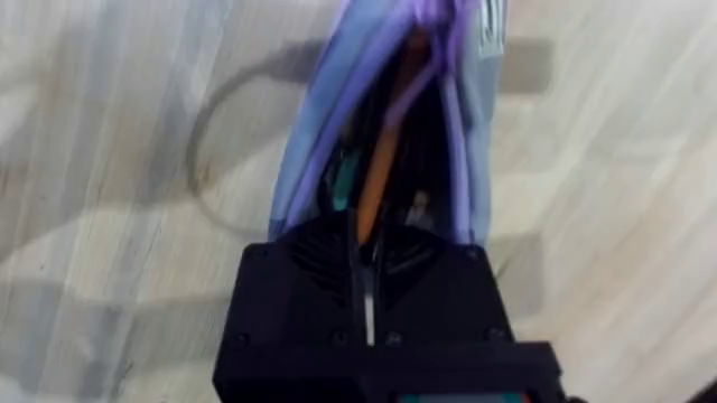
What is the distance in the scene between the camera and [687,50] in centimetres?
23.3

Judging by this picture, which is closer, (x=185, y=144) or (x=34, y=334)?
(x=185, y=144)

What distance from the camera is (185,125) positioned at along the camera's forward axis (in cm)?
26.1

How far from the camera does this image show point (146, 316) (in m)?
0.314

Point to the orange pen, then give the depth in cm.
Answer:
(384,157), 19.1 cm

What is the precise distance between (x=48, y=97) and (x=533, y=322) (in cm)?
36.1

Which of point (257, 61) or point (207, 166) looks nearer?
point (257, 61)

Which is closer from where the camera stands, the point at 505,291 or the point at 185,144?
the point at 185,144

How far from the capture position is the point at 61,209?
0.285m

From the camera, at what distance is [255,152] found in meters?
0.265

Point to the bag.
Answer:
[319, 133]

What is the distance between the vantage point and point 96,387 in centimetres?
34.1

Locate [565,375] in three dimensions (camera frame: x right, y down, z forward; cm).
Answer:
(15.5, 13.9, 31.5)

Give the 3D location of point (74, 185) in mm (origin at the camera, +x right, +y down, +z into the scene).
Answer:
(-196, -7, 278)

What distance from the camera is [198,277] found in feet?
0.981

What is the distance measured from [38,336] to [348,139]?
30.5 centimetres

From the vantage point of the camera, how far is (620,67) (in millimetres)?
237

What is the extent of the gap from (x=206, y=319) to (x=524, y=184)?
0.820 feet

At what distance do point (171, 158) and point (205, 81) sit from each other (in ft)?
0.187
